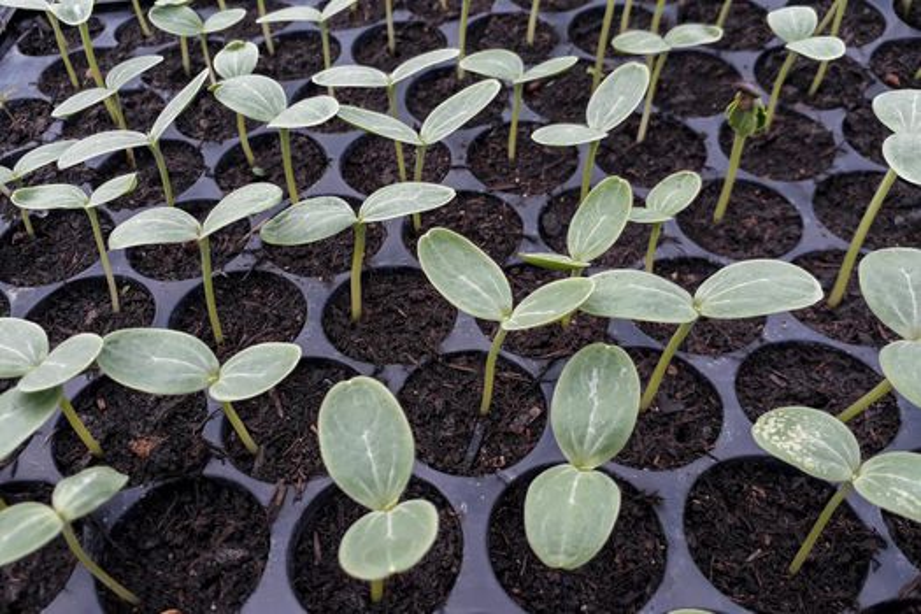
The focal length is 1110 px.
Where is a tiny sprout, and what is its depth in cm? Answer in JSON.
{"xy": [706, 302], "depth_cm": 26.7}
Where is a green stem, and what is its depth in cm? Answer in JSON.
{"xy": [860, 239], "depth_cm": 31.5}
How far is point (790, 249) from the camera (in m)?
0.338
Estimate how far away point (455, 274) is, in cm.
27.0
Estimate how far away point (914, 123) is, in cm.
30.5
